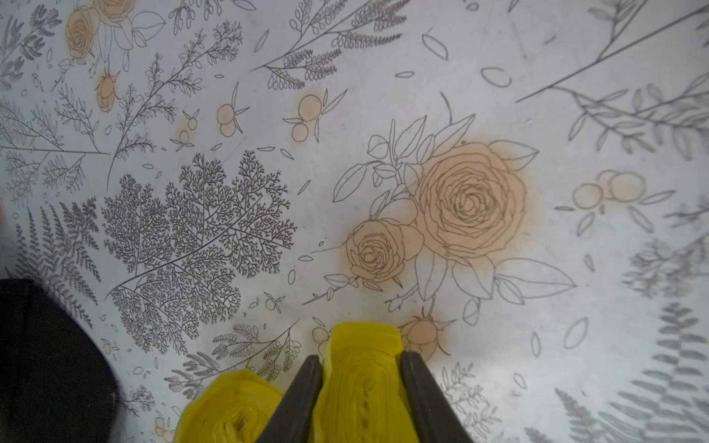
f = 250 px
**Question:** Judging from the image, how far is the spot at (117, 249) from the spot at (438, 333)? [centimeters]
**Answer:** 19.7 centimeters

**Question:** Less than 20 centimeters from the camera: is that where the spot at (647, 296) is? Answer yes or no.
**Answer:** Yes

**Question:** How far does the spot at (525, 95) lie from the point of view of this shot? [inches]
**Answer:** 3.3 inches

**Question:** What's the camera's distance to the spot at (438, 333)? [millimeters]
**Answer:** 102 millimeters

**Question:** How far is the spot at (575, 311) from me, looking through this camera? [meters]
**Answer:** 0.087 meters

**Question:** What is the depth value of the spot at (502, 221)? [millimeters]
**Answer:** 91 millimeters

